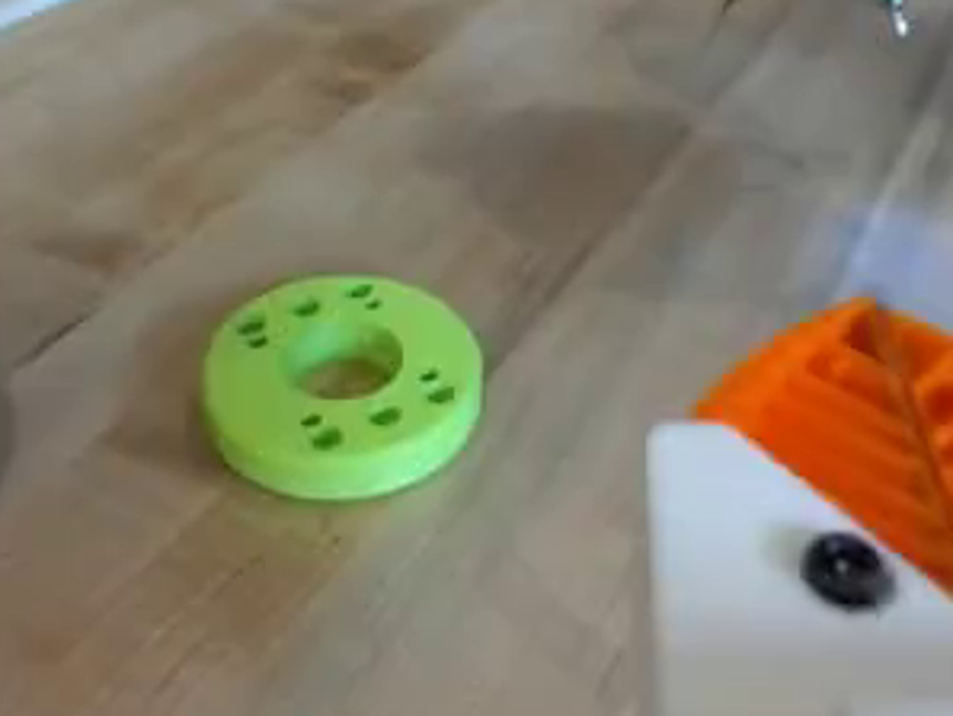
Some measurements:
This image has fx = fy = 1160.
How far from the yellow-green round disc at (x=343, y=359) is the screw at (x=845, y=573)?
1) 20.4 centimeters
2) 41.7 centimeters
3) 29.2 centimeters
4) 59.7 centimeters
3)
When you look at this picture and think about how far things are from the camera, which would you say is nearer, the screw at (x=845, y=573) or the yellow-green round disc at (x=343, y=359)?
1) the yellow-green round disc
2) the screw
2)
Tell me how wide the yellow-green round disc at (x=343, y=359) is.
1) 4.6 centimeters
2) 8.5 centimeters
2)
